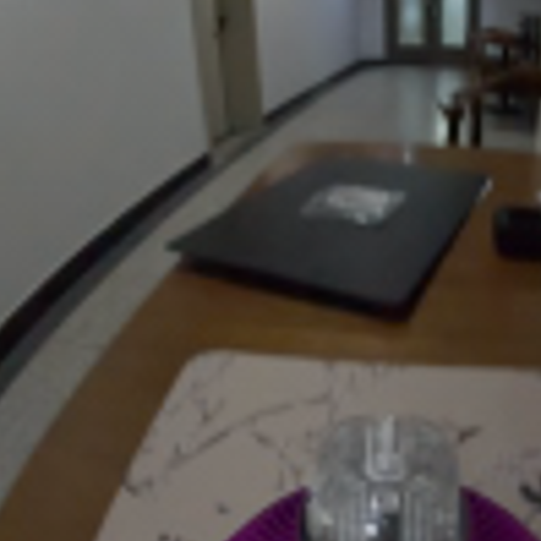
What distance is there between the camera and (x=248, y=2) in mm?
3296

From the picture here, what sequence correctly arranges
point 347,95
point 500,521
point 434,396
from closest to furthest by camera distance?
1. point 500,521
2. point 434,396
3. point 347,95

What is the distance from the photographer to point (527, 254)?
0.363 m

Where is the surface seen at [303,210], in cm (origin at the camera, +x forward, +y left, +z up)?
(47.3, -3.1, 6.0)

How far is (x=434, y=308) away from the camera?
32.5cm

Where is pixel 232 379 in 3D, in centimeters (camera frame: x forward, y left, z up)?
(29.3, 2.5, -6.7)

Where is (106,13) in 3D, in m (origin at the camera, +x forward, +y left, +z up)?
(1.978, 0.872, 1.246)

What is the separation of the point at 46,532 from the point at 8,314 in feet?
5.953

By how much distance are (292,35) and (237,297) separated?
4.524 meters

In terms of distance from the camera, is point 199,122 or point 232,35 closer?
point 199,122

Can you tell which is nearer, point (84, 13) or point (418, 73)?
point (84, 13)

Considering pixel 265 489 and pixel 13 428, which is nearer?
pixel 265 489

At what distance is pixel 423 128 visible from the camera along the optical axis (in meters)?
3.627

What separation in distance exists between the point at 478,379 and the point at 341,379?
0.082 m

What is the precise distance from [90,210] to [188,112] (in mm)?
1036

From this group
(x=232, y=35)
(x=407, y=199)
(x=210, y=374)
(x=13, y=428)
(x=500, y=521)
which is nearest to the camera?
(x=500, y=521)

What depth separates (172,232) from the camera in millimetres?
2446

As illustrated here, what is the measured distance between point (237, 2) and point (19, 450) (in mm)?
3340

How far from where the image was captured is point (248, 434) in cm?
25.2

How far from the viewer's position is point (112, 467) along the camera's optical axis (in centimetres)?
24.6

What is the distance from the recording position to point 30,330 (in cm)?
186.5

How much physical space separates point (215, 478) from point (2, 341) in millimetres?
1840

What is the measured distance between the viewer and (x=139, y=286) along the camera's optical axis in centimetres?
202.3
